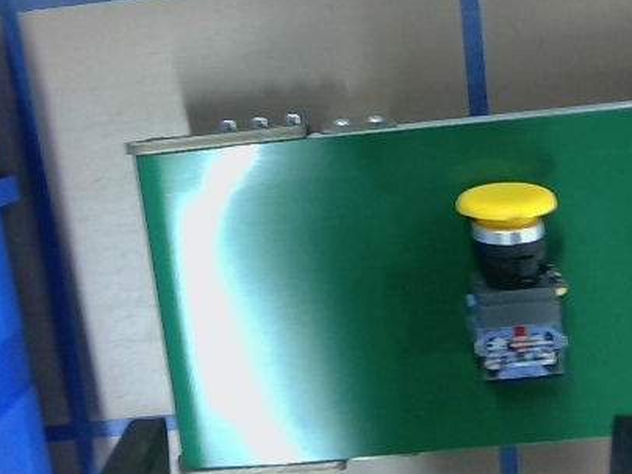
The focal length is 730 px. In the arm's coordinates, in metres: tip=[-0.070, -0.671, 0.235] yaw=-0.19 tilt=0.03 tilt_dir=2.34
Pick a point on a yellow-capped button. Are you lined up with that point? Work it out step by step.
Yellow-capped button: pixel (501, 204)
Where the gripper would land: (381, 265)
Offset right in the picture ≈ 0.049 m
Offset up in the picture ≈ 0.030 m
Picture right, in the arm's axes = (cos(yaw), sin(yaw)) = (cos(-0.19), sin(-0.19)) = (0.982, -0.189)
Picture up, in the arm's axes = (-sin(yaw), cos(yaw)) = (0.189, 0.982)
Move = offset right × picture right + offset up × picture up = 0.049 × (0.982, -0.189) + 0.030 × (0.189, 0.982) = (0.054, 0.020) m
Goal = tip + move = (-0.070, -0.671) + (0.054, 0.020) = (-0.016, -0.651) m
Length of the move = √(0.054² + 0.020²) = 0.058 m
Lined up (within 0.02 m)? 0.058 ≥ 0.02, so no
